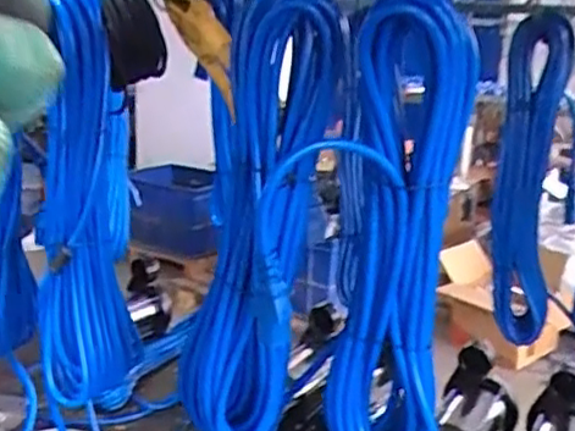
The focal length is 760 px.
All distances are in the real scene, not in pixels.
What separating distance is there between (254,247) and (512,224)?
34.4cm

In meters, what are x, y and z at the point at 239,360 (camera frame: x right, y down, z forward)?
(-0.036, 0.110, 0.582)

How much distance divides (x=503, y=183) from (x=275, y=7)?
38.3 cm

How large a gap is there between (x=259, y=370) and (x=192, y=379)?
6.2 centimetres

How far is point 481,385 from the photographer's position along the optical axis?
46.12 inches

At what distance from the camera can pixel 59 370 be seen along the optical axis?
2.187 feet

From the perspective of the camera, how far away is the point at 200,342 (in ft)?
1.946

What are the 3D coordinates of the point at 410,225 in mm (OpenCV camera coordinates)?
(81, 6, 503)

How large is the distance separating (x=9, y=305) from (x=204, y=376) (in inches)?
9.25

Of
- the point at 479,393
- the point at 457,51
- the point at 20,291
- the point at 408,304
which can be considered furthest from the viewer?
the point at 479,393

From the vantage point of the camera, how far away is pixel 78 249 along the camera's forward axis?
0.630m

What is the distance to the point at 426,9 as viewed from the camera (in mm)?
443

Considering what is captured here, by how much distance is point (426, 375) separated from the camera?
21.31 inches

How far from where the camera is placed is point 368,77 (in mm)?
488

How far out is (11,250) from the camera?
2.182 feet

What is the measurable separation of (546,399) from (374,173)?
2.514 feet

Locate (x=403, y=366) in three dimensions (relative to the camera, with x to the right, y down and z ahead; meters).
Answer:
(0.082, 0.106, 0.537)

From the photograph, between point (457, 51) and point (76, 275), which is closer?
point (457, 51)

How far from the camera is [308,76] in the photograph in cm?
51.8

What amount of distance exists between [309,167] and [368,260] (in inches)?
3.14

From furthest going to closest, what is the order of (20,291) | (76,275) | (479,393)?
(479,393) > (20,291) > (76,275)

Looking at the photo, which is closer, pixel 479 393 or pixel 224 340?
pixel 224 340
